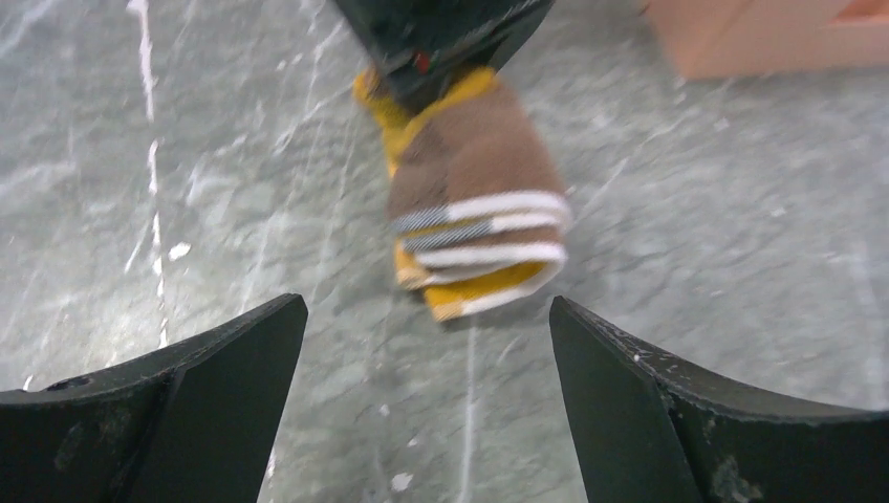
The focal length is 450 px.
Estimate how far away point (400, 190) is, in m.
0.198
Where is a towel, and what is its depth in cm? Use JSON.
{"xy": [476, 206], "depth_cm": 17.2}
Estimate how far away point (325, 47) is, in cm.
26.9
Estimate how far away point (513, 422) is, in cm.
19.9
